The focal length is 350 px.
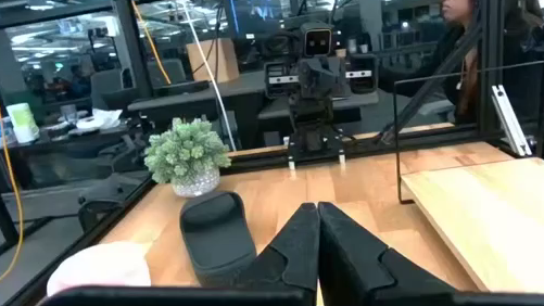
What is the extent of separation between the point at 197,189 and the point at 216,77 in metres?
0.706

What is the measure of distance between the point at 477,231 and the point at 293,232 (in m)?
0.336

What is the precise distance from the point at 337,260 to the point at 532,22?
2.722 feet

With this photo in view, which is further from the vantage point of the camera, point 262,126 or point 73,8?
point 73,8

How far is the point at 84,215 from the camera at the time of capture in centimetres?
65.2

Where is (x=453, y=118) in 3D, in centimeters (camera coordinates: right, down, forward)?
(40.0, -7.5, 76.0)

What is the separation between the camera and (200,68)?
121.9 cm

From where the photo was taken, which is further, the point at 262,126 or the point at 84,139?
the point at 84,139

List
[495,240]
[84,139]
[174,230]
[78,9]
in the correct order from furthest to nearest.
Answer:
[78,9]
[84,139]
[174,230]
[495,240]

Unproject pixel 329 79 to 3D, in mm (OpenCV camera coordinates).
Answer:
(88, -111, 533)

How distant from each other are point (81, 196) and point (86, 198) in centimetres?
8.6

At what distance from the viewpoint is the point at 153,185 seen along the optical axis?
78.8 cm

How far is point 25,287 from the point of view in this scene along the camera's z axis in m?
0.441

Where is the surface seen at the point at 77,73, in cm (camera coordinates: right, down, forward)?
(-182.2, -74.9, 335.7)

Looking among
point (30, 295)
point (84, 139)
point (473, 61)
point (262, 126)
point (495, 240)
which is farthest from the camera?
point (84, 139)

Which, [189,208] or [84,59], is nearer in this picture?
[189,208]

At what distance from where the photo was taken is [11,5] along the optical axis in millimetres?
3257

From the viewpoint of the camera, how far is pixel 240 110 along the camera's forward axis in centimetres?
107.8

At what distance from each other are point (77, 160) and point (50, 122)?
1316mm

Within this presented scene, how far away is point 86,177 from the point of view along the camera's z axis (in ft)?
11.927

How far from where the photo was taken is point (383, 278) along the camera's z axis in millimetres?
60

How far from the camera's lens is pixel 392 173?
2.081 ft

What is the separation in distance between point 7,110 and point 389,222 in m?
2.538
